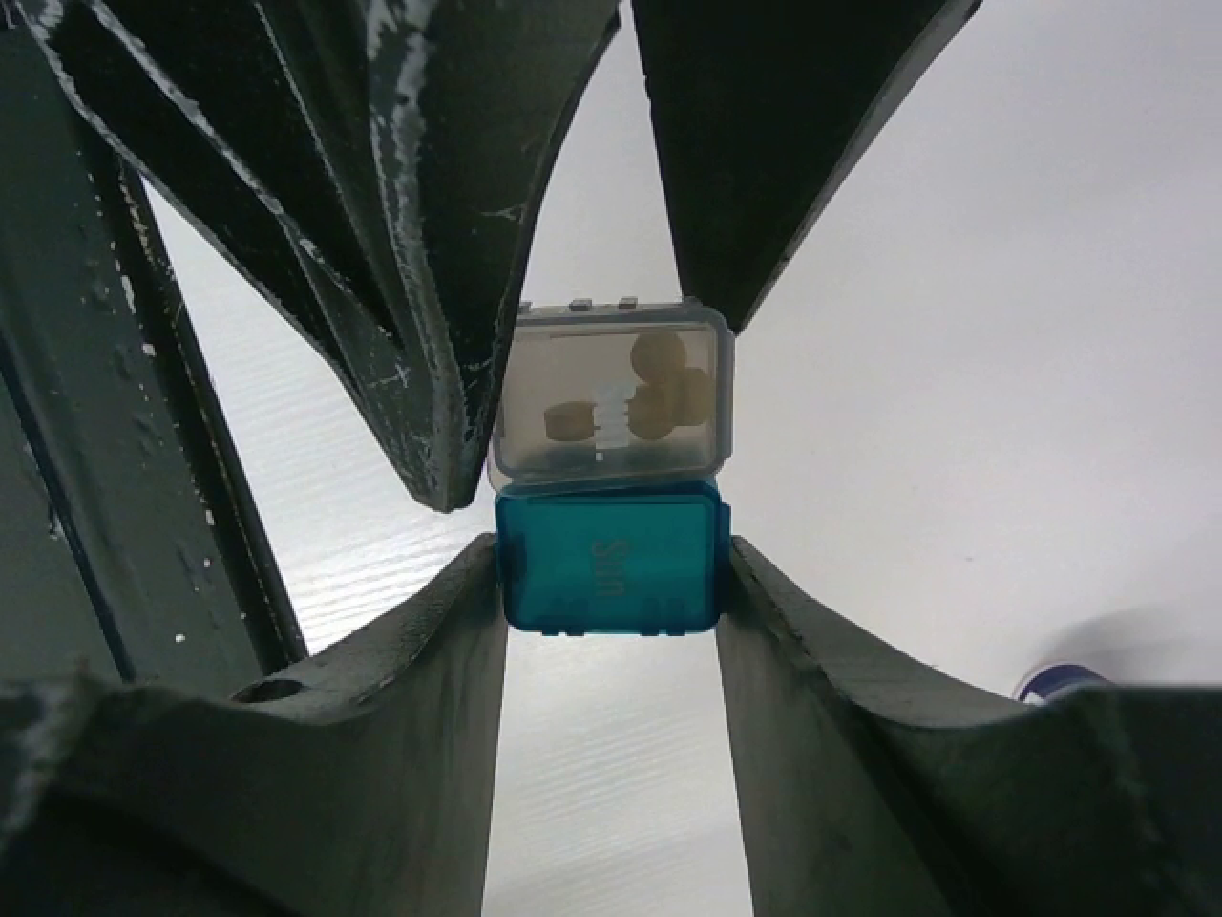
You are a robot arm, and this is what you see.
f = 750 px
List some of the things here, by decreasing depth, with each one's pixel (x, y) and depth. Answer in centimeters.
1. tan pill: [571, 421]; 12.2 cm
2. tan pill: [650, 417]; 12.2 cm
3. tan pill: [692, 392]; 12.1 cm
4. tan pill: [655, 356]; 11.9 cm

